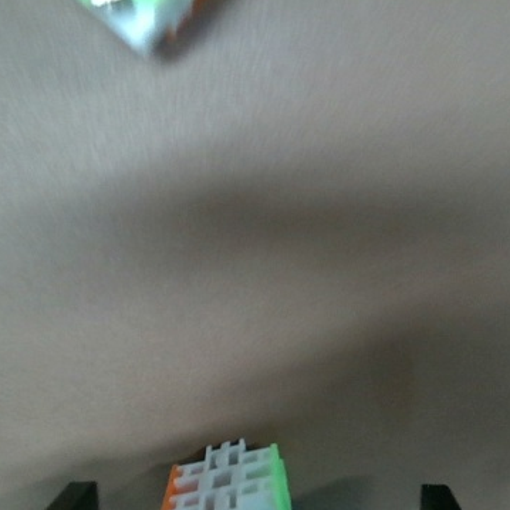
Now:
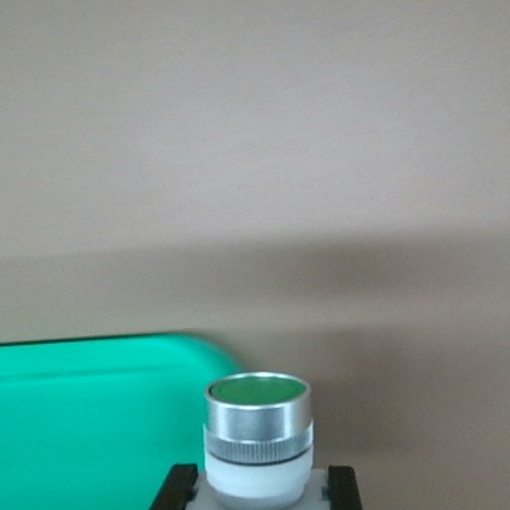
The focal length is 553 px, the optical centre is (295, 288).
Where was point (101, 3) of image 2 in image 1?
out of view
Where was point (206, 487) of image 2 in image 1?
moved
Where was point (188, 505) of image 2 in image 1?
on the gripper
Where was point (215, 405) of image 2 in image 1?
moved
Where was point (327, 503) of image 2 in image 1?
on the gripper
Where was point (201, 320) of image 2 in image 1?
out of view
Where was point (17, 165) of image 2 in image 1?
out of view
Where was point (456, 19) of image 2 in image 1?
out of view
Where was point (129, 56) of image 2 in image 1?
out of view
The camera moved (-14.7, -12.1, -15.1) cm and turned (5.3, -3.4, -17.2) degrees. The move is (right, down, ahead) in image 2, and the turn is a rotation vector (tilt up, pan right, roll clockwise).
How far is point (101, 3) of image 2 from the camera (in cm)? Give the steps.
Match in image 1: out of view, so can't triangulate
Estimated depth: about 25.1 cm
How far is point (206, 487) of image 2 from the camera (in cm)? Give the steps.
Match in image 1: it moved, so can't triangulate
Estimated depth: about 14.9 cm
